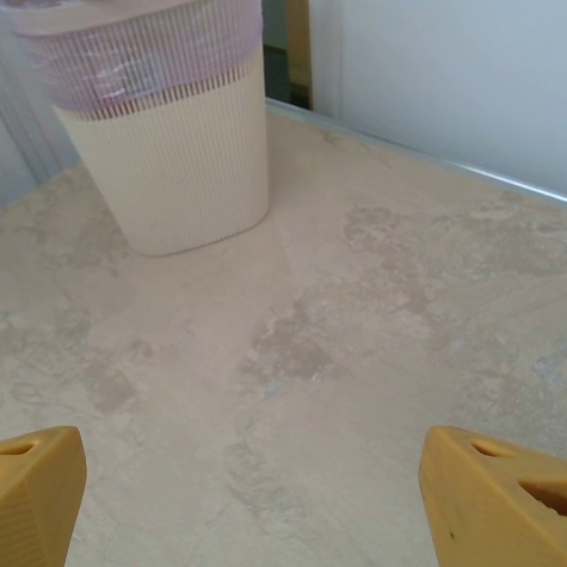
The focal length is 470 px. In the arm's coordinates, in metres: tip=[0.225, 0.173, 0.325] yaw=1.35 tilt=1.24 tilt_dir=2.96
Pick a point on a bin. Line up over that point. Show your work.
Bin: pixel (170, 152)
Going straight down, the gripper lands: below the picture
Error right in the picture ≈ -0.108 m
Error up in the picture ≈ 0.393 m
Picture right, in the arm's axes = (cos(yaw), sin(yaw)) = (cos(1.35), sin(1.35)) = (0.219, 0.976)
Picture up, in the arm's axes = (-sin(yaw), cos(yaw)) = (-0.976, 0.219)
Move = error right * picture right + error up * picture up = -0.108 * (0.219, 0.976) + 0.393 * (-0.976, 0.219) = (-0.407, -0.019) m
New position = tip + move = (0.225, 0.173) + (-0.407, -0.019) = (-0.182, 0.154) m
Distance to move = sqrt((-0.407)^2 + (-0.019)^2) = 0.407 m
Lined up already (within 0.02 m)? 0.407 >= 0.02, so no
